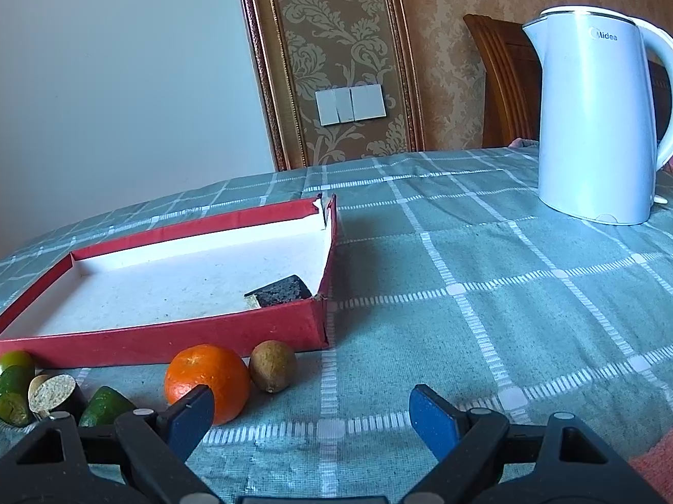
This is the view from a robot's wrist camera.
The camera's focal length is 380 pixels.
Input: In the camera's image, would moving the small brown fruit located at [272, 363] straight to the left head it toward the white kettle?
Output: No
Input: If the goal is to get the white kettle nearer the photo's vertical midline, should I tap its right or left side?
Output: Right
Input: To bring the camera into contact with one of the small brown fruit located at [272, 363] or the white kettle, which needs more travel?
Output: The white kettle
